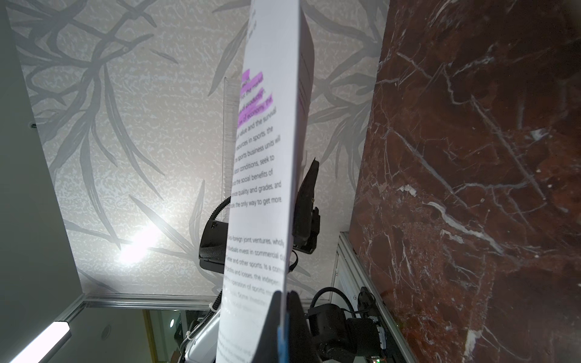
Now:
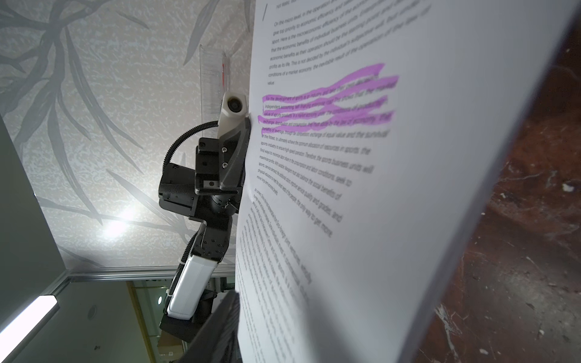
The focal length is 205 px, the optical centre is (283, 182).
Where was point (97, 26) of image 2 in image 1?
[132, 62]
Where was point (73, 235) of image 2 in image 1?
[93, 258]
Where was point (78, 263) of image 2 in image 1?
[94, 287]
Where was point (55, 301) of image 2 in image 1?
[68, 329]
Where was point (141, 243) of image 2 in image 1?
[156, 270]
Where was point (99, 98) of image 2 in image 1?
[128, 127]
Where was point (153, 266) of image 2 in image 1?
[166, 295]
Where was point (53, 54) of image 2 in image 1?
[92, 88]
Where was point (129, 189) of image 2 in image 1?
[148, 215]
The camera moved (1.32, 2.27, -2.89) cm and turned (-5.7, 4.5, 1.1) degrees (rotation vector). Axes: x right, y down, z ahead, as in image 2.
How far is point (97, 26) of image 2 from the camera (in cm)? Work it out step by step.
Match in image 1: (132, 62)
Lens distortion: small, but non-square pixels can throw off triangulation
Estimated depth: about 51.6 cm
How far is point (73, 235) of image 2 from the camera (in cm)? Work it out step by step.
Match in image 1: (93, 258)
Lens distortion: small
Corrected for the turn = (93, 258) rotated by (5.7, -4.5, -1.1) degrees = (69, 244)
Shift in y = 244 - 235 = 9 px, too small to triangulate
Estimated depth: about 72.5 cm
